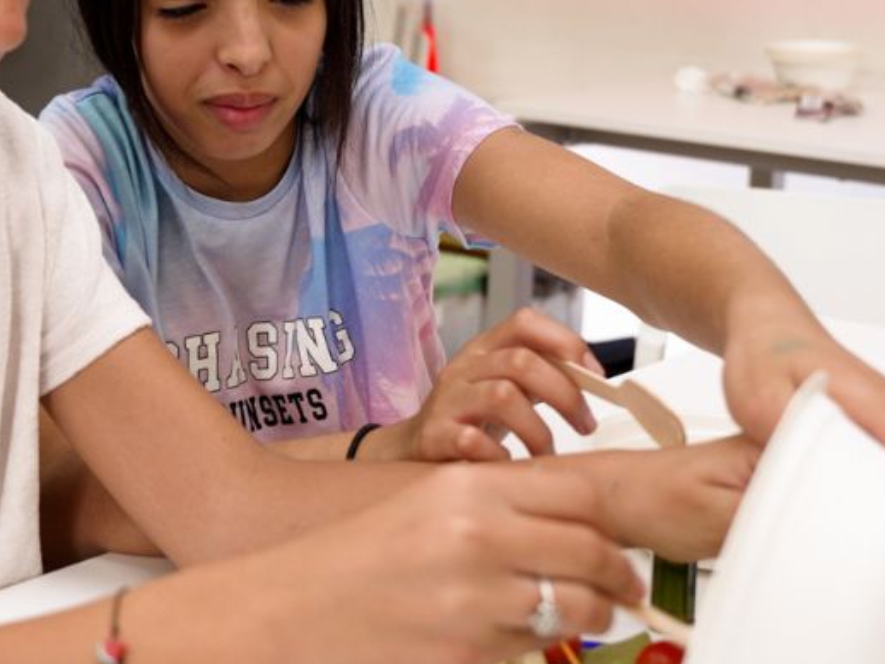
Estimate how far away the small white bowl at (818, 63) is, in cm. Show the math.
Edges: (766, 55), (860, 60)
True span ≈ 18.8 cm
Span in pixels = √((860 − 766)² + (60 − 55)²) = 94 px
Focal length ≈ 1560 px
Distance from the camera = focal length × true span ÷ span in pixels = 1560 × 18.8 ÷ 94 = 312.0 cm
